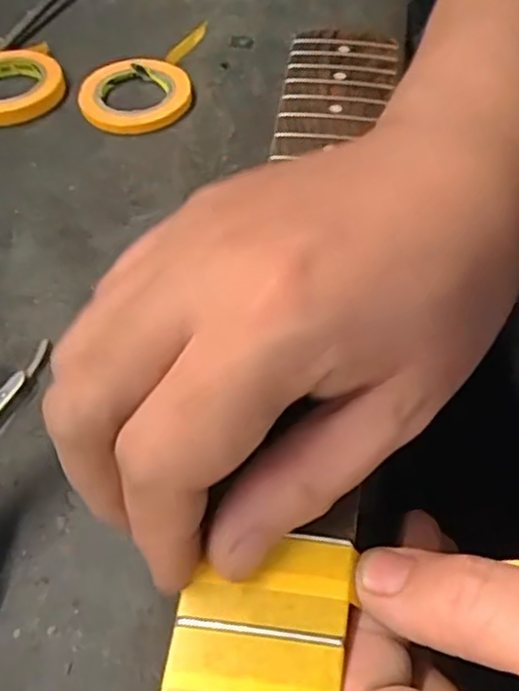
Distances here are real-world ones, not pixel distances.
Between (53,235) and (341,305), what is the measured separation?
7.83 inches

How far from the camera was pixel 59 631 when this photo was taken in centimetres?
20.3

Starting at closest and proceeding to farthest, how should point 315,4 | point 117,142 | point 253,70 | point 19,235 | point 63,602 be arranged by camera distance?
point 63,602
point 19,235
point 117,142
point 253,70
point 315,4

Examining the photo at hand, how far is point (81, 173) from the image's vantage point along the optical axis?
331mm

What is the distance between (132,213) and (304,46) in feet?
0.417

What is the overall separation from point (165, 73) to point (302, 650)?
0.312 meters

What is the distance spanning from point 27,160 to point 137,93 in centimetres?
7.8

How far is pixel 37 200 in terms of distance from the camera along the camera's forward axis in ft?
1.046

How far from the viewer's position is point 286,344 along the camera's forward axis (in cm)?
14.5

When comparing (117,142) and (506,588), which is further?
(117,142)

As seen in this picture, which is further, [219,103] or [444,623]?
[219,103]

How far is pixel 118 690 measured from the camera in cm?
19.2

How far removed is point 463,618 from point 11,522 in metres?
0.151

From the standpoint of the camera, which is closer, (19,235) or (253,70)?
(19,235)

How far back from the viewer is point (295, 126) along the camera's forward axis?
301 millimetres

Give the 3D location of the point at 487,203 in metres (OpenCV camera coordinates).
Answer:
(0.061, -0.038, 0.173)

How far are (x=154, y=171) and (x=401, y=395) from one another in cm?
20.8

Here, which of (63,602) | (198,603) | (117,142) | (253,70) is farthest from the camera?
(253,70)

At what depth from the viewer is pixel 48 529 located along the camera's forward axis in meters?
0.223

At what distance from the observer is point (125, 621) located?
0.666 feet

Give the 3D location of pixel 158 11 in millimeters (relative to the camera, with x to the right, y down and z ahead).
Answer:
(-65, -216, 433)

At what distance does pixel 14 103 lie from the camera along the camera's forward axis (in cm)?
35.4

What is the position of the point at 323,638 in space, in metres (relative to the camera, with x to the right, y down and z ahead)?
(0.017, 0.078, 0.171)
